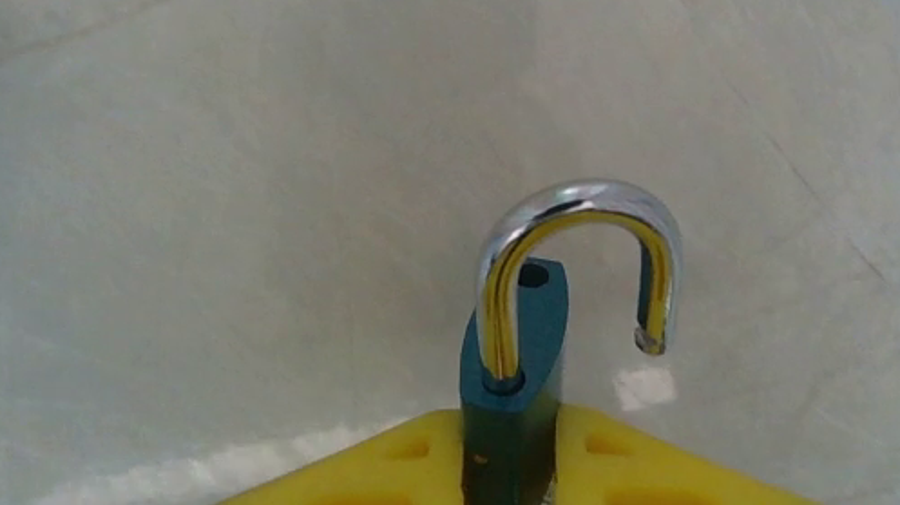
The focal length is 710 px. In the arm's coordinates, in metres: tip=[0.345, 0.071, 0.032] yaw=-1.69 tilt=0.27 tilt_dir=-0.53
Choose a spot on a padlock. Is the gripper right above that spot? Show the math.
Padlock: at (517, 382)
Where the gripper would land: (508, 449)
Gap right in the picture ≈ 0.000 m
Gap up in the picture ≈ 0.015 m
Picture right, in the arm's axes = (cos(yaw), sin(yaw)) = (cos(-1.69), sin(-1.69)) = (-0.119, -0.993)
Picture up, in the arm's axes = (-sin(yaw), cos(yaw)) = (0.993, -0.119)
Move = gap right × picture right + gap up × picture up = 0.000 × (-0.119, -0.993) + 0.015 × (0.993, -0.119) = (0.015, -0.002) m
Target = tip + move = (0.345, 0.071) + (0.015, -0.002) = (0.360, 0.069) m
Length of the move = √(0.015² + (-0.002)²) = 0.015 m
Lined up (within 0.02 m)? 0.015 < 0.02, so yes
